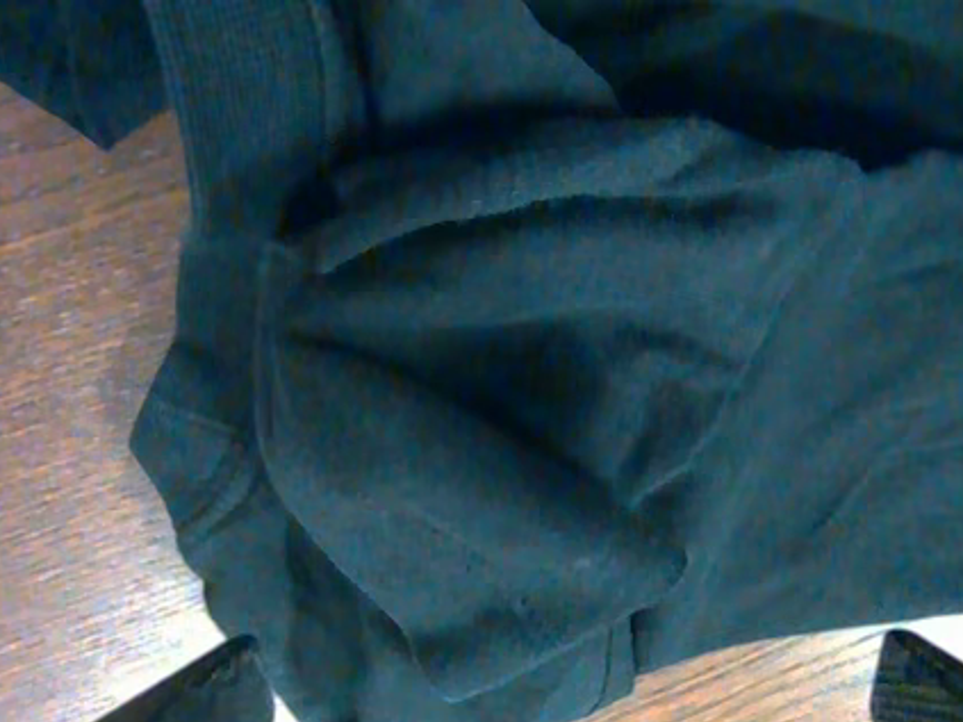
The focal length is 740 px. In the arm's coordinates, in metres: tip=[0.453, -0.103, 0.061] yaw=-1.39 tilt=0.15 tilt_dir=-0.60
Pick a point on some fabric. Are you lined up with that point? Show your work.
Fabric: pixel (741, 317)
Going straight down, the gripper lands at: (540, 459)
Offset right in the picture ≈ 0.040 m
Offset up in the picture ≈ 0.032 m
Picture right, in the arm's axes = (cos(yaw), sin(yaw)) = (cos(-1.39), sin(-1.39)) = (0.180, -0.984)
Picture up, in the arm's axes = (-sin(yaw), cos(yaw)) = (0.984, 0.180)
Move = offset right * picture right + offset up * picture up = 0.040 * (0.180, -0.984) + 0.032 * (0.984, 0.180) = (0.039, -0.034) m
Target = tip + move = (0.453, -0.103) + (0.039, -0.034) = (0.492, -0.137) m
Length of the move = sqrt(0.039^2 + (-0.034)^2) = 0.052 m
Lined up (within 0.02 m)? 0.052 >= 0.02, so no
